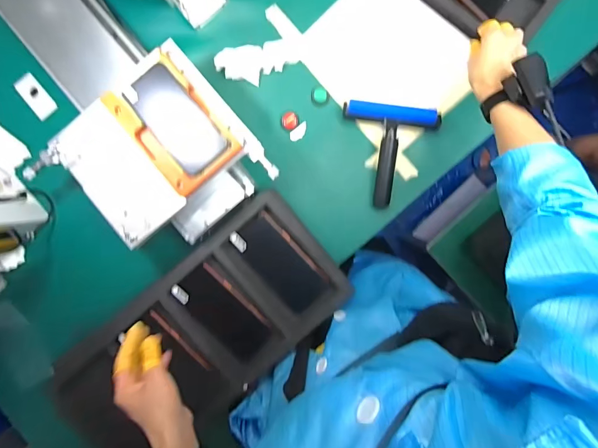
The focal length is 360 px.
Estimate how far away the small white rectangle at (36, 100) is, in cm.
64.8
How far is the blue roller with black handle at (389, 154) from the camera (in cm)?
61.7
